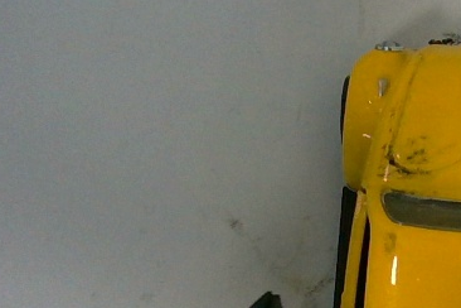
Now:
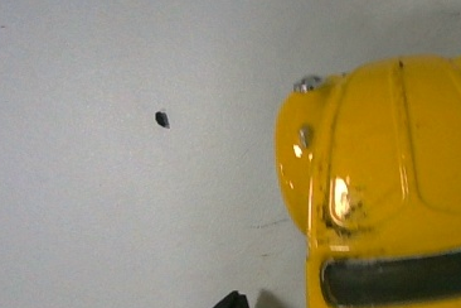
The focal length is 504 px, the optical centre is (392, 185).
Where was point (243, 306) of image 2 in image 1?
on the gripper
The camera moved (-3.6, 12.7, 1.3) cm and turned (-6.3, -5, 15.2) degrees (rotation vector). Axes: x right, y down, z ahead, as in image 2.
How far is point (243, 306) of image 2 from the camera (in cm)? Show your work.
Same point in image 1: it moves with the camera, so can't triangulate
Depth ≈ 9.3 cm
